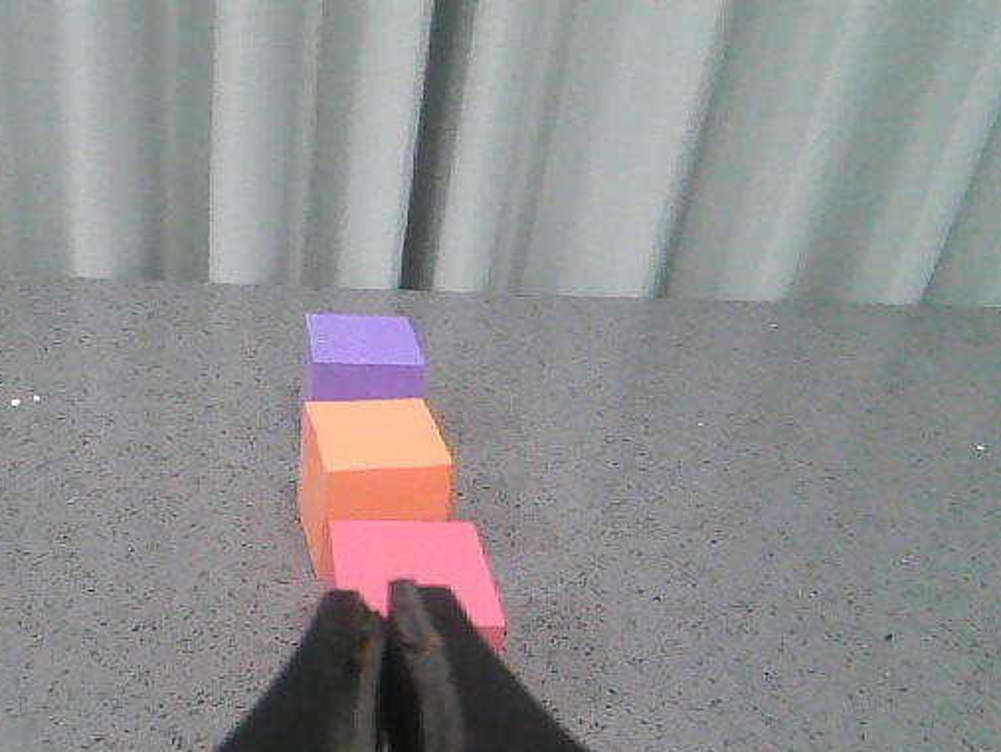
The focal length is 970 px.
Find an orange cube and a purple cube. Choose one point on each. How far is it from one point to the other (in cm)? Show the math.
Orange cube: pixel (374, 454), depth ≈ 43.0 cm
Purple cube: pixel (357, 357), depth ≈ 51.3 cm
Difference across the image ≈ 5.0 cm
Depth difference = 51.3 - 43.0 = 8.3 cm
Distance = √(difference across the image² + depth difference²) = √(5.0² + 8.3²) = 9.7 cm
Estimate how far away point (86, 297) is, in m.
0.68
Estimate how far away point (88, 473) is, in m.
0.50
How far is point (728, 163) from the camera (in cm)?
77.4
